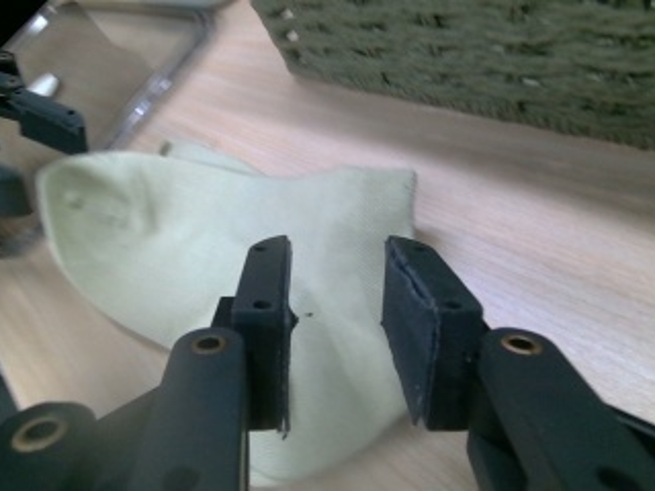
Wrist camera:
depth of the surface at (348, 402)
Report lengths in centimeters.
12.7
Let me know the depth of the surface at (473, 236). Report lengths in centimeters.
14.4
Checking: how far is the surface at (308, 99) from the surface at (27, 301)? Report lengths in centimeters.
17.9
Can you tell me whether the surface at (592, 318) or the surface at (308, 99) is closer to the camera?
surface at (592, 318)
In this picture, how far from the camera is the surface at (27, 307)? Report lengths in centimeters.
22.0
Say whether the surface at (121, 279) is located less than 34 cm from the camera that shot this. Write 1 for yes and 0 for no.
1
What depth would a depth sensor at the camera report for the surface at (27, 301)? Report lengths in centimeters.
22.2
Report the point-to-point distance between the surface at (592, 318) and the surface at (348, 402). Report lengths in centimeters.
6.9
